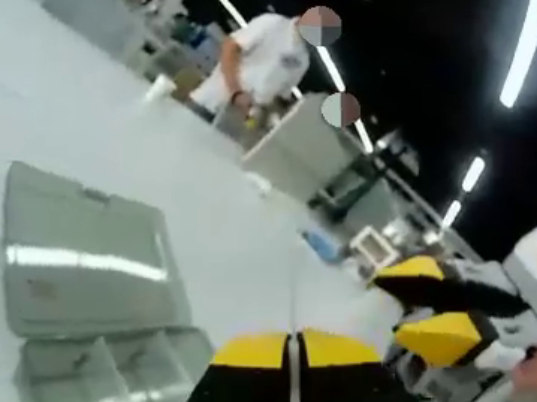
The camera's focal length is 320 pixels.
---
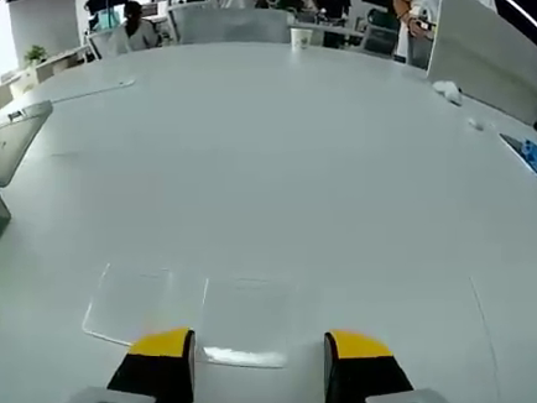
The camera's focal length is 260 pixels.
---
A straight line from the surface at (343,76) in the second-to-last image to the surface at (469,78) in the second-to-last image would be 2.46 m long.
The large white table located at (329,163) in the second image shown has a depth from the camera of 0.24 m.
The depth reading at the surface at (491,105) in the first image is 2.74 m.
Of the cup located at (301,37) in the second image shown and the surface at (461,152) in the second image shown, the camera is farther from the cup located at (301,37) in the second image shown.
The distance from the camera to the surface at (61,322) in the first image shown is 0.16 m.
